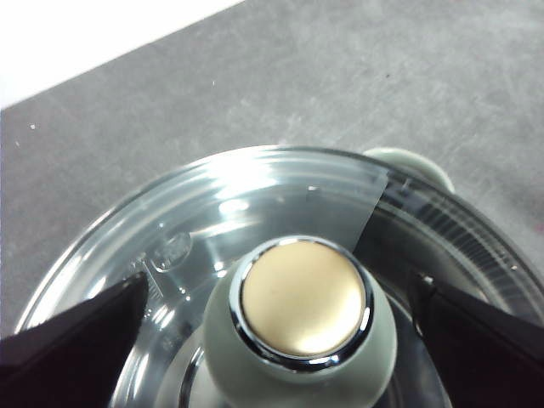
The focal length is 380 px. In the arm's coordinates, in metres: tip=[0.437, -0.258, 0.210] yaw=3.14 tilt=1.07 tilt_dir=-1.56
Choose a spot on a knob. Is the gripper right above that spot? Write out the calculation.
Knob: pixel (303, 317)
Where the gripper would land: (277, 282)
Error right in the image ~ 0.008 m
Error up in the image ~ -0.014 m
Image right, in the arm's axes = (cos(yaw), sin(yaw)) = (cos(3.14), sin(3.14)) = (-1.000, 0.002)
Image up, in the arm's axes = (-sin(yaw), cos(yaw)) = (-0.002, -1.000)
Move = error right * image right + error up * image up = 0.008 * (-1.000, 0.002) + (-0.014) * (-0.002, -1.000) = (-0.008, 0.014) m
New position = tip + move = (0.437, -0.258) + (-0.008, 0.014) = (0.429, -0.244) m
Distance to move = sqrt((-0.008)**2 + 0.014**2) = 0.016 m
Lined up (within 0.02 m)? 0.016 < 0.02, so yes
